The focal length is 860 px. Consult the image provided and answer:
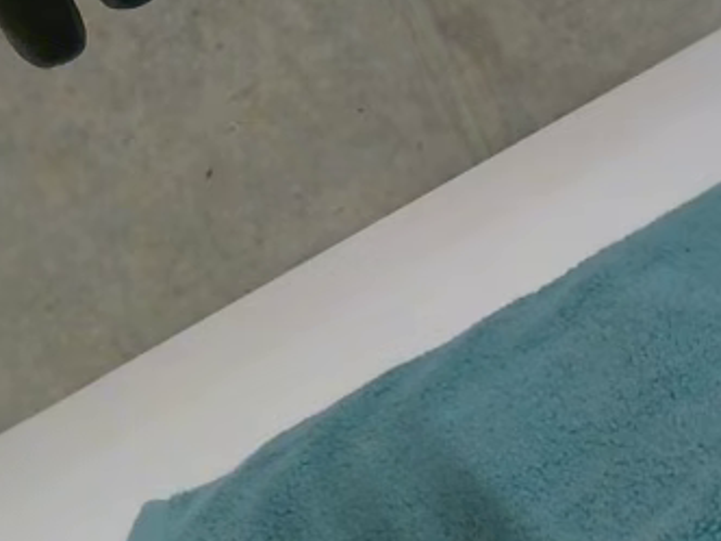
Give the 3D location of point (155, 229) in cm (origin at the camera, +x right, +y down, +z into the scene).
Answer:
(-15.9, -3.2, 66.5)

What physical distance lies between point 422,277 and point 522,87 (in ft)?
0.848

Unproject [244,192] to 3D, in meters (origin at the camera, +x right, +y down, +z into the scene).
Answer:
(-0.092, -0.062, 0.676)

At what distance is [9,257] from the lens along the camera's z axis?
64.2 centimetres

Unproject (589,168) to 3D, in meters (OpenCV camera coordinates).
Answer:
(0.155, -0.069, 0.572)

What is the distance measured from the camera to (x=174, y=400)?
21.56 inches

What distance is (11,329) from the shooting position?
2.143ft

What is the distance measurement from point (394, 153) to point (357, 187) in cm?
4.2

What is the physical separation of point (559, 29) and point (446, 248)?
0.268 m

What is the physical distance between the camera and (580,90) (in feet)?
2.396

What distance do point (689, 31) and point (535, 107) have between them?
162 millimetres

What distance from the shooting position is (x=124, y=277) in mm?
666

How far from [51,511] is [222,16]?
37.3 cm

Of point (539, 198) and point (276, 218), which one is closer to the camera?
point (539, 198)

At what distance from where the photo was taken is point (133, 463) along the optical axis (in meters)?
0.484

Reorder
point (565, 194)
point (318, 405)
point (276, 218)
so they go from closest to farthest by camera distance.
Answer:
point (318, 405), point (565, 194), point (276, 218)

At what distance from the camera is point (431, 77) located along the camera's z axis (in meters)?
0.695

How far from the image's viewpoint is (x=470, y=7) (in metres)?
0.692

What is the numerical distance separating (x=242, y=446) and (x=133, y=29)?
1.148 feet

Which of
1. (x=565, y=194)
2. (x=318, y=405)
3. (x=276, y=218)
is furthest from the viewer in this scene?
(x=276, y=218)

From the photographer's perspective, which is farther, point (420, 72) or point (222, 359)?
point (420, 72)

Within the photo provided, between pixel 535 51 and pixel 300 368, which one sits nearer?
pixel 300 368

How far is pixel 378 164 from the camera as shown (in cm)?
69.8
